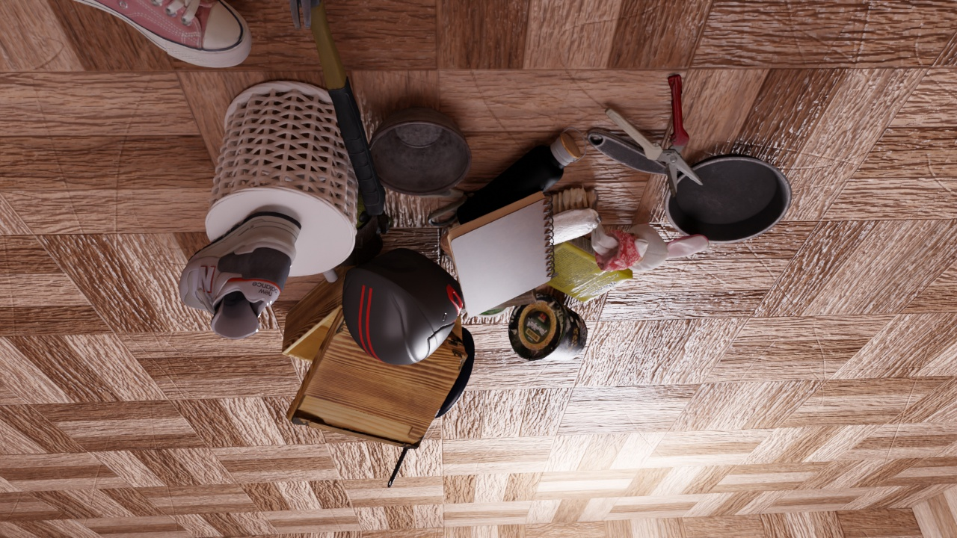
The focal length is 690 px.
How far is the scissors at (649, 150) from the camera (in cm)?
97.2
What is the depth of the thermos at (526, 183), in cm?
103.0
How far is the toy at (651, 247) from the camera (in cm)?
113.5
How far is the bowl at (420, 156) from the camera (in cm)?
95.5
